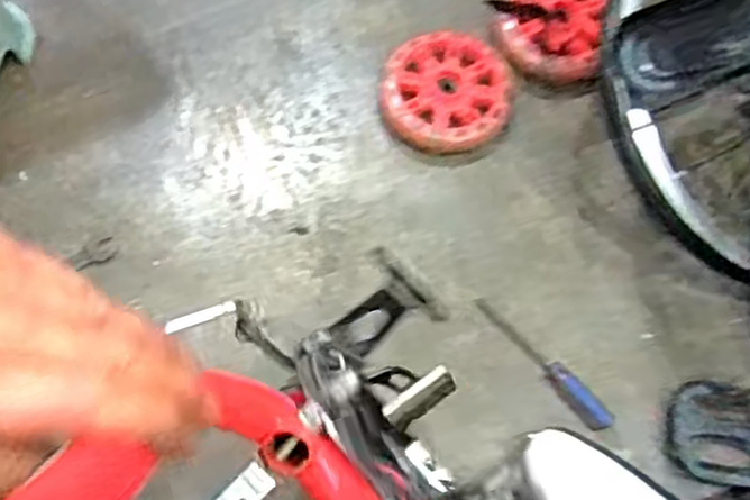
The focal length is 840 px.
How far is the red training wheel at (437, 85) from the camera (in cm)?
67.1
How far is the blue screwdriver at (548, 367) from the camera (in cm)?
61.7
